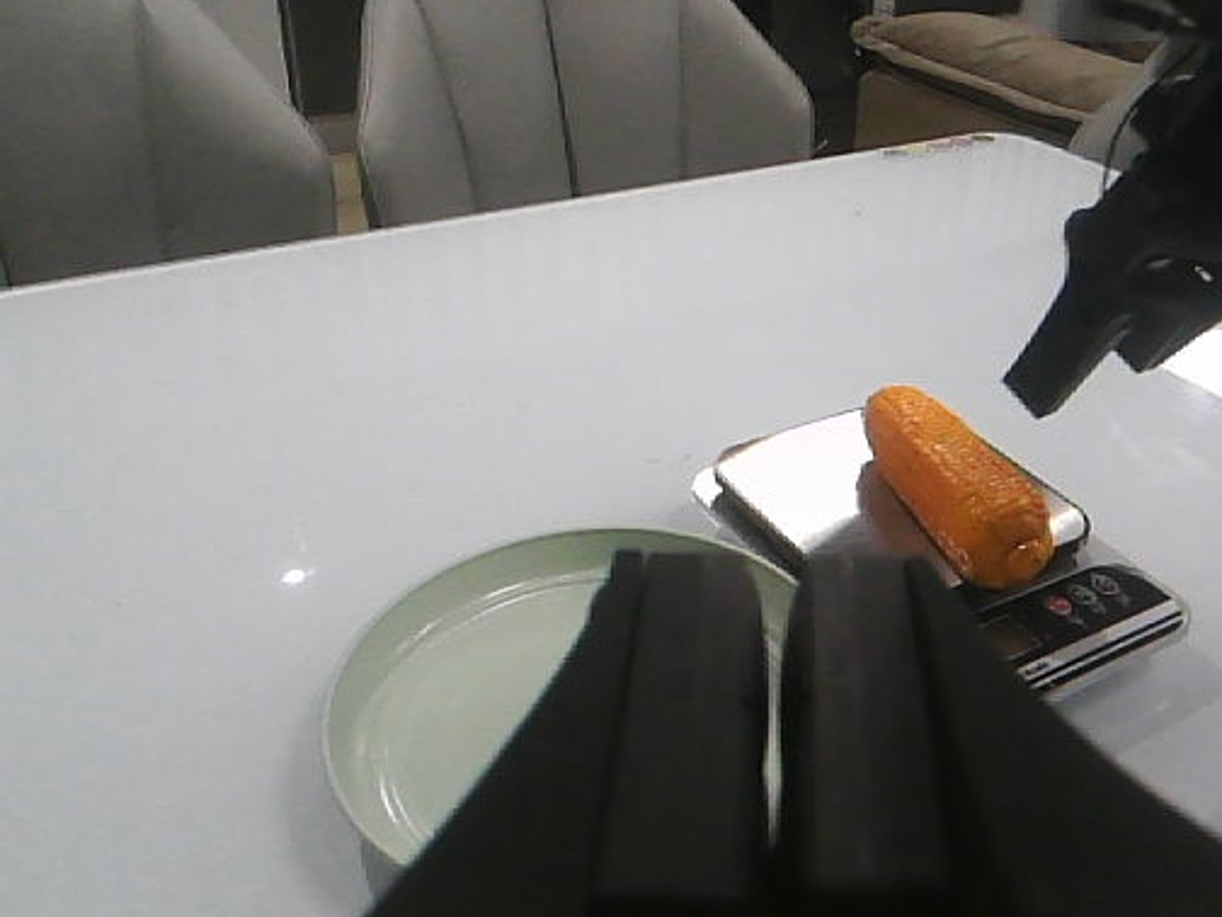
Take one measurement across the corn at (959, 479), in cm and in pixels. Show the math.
Physical size ≈ 4.4 cm
Endpoints: (915, 514), (995, 452)
Apparent size = √((995 - 915)² + (514 - 452)²) = 101 px
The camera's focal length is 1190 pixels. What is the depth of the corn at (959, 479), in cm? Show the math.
Distance = focal length × physical size / apparent size = 1190 × 4.4 / 101 = 51.8 cm
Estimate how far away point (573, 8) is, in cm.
128.6
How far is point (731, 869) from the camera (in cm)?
7.5
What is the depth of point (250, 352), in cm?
73.8
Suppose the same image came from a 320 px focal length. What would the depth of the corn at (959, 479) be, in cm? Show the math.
Distance = focal length × physical size / apparent size = 320 × 4.4 / 101 = 13.9 cm
